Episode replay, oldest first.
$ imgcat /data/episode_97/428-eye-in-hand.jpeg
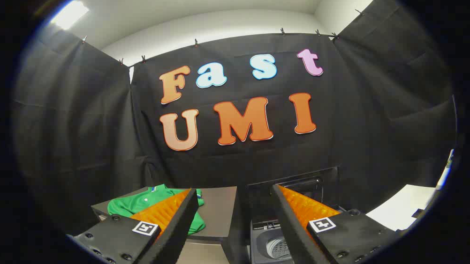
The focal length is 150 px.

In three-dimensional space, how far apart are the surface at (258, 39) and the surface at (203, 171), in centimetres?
138.4 centimeters

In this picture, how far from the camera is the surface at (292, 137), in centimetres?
104.4 centimeters

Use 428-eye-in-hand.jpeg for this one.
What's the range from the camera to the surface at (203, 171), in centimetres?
112.6 centimeters

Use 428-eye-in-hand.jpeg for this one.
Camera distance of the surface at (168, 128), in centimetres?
117.2 centimeters

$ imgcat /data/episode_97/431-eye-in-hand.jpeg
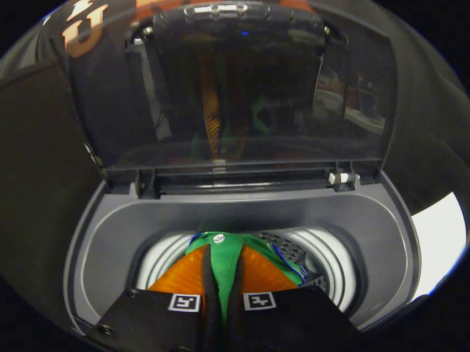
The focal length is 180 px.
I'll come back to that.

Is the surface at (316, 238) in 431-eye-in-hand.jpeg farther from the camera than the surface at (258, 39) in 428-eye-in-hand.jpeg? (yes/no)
No

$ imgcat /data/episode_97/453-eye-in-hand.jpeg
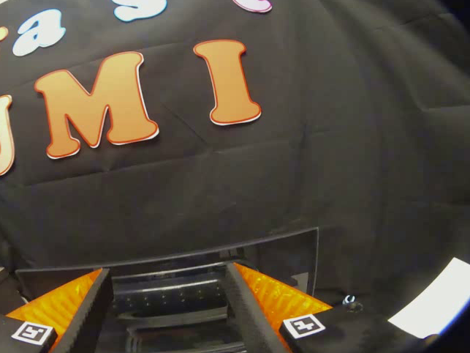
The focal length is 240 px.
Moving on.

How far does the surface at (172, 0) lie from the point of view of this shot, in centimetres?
64.2 centimeters

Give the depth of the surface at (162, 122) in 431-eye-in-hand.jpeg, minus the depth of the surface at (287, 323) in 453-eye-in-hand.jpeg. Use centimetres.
11.0 centimeters

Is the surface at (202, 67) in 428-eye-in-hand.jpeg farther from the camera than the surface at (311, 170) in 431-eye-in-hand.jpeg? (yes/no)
Yes

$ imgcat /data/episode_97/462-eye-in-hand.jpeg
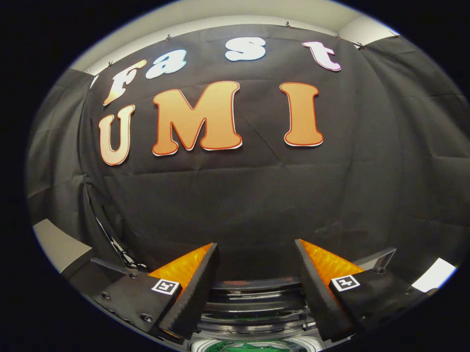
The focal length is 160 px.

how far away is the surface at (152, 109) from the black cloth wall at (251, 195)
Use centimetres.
66.3 centimeters

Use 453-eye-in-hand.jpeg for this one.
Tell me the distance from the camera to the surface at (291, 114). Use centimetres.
79.6 centimeters

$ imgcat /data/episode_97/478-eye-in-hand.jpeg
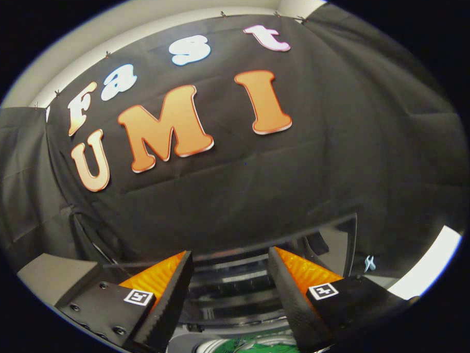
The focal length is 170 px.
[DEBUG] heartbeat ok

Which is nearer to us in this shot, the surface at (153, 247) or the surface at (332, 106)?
The surface at (332, 106)

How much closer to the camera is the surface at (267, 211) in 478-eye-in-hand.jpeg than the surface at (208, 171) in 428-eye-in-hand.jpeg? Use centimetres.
40.9 centimeters

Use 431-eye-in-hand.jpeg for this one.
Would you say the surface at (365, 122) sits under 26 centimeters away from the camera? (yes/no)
Yes

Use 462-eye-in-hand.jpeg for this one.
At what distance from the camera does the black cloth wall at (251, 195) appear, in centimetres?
64.6 centimeters

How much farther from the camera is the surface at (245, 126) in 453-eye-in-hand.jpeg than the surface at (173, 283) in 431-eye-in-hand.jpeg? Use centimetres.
68.5 centimeters

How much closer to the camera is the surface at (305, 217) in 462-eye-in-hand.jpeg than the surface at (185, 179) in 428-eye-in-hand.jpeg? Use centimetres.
53.0 centimeters

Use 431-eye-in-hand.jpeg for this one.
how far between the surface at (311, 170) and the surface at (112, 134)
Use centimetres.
26.2 centimeters

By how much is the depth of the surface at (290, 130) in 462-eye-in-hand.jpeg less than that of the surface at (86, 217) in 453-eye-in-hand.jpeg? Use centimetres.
11.2 centimeters

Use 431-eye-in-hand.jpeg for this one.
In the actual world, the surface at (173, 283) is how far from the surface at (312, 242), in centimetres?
19.9 centimeters

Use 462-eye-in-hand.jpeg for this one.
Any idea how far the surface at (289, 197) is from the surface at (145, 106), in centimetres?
84.6 centimeters

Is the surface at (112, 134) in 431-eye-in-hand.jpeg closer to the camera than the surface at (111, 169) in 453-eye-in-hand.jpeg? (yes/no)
Yes

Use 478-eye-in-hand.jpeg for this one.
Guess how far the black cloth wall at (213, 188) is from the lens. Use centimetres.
71.0 centimeters

